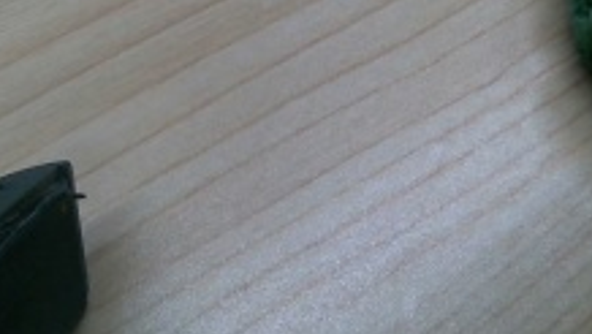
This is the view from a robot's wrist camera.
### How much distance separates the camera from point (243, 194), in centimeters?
10.4 cm

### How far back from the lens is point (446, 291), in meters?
0.096 m

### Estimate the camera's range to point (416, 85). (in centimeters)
11.2 cm

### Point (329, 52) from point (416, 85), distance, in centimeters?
1.8 cm

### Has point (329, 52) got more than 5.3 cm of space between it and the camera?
Yes

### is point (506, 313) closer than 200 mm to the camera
Yes

